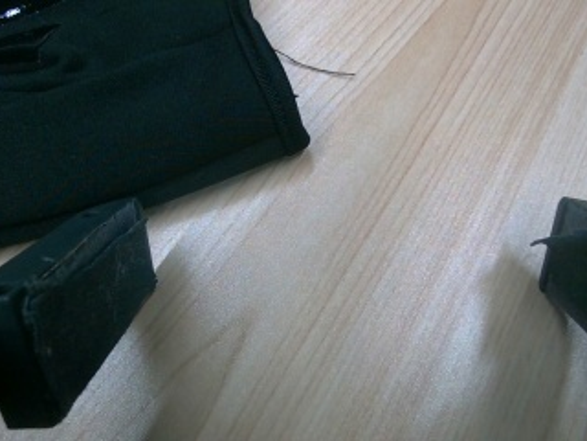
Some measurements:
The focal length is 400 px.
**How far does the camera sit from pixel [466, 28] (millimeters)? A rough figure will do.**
approx. 124 millimetres

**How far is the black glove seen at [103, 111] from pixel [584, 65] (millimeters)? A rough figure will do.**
approx. 139 millimetres

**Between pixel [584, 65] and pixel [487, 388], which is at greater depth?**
pixel [584, 65]

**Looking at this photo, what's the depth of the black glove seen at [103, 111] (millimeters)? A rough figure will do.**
approx. 100 millimetres

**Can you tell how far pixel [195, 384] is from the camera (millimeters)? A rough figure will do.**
approx. 88 millimetres

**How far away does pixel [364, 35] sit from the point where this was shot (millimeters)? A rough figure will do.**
approx. 125 millimetres

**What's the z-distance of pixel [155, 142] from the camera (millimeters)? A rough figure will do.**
approx. 98 millimetres

